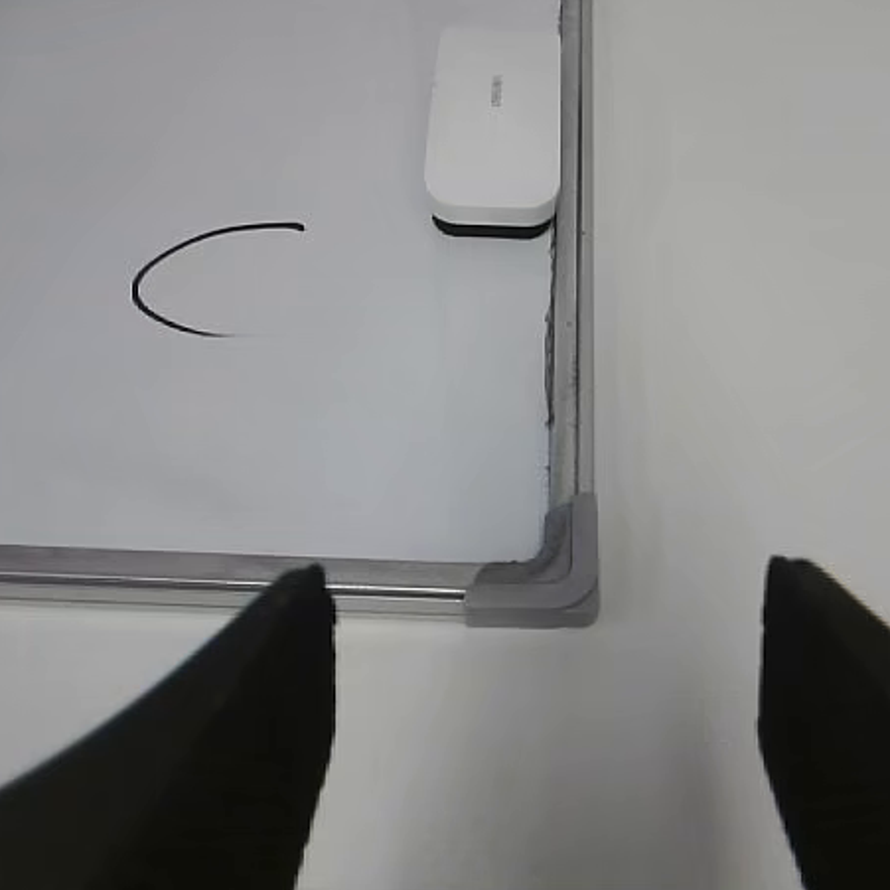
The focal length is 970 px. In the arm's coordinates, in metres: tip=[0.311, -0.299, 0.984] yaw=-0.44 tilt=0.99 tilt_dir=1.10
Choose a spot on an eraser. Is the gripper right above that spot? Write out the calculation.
Eraser: at (494, 125)
Where the gripper would land: (501, 877)
Gap right in the image ≈ -0.007 m
Gap up in the image ≈ 0.318 m
Image right, in the arm's axes = (cos(yaw), sin(yaw)) = (cos(-0.44), sin(-0.44)) = (0.905, -0.426)
Image up, in the arm's axes = (-sin(yaw), cos(yaw)) = (0.426, 0.905)
Move = gap right · image right + gap up · image up = -0.007 · (0.905, -0.426) + 0.318 · (0.426, 0.905) = (0.129, 0.291) m
Target = tip + move = (0.311, -0.299) + (0.129, 0.291) = (0.440, -0.008) m
Length of the move = √(0.129² + 0.291²) = 0.318 m
Lined up (within 0.02 m)? 0.318 ≥ 0.02, so no
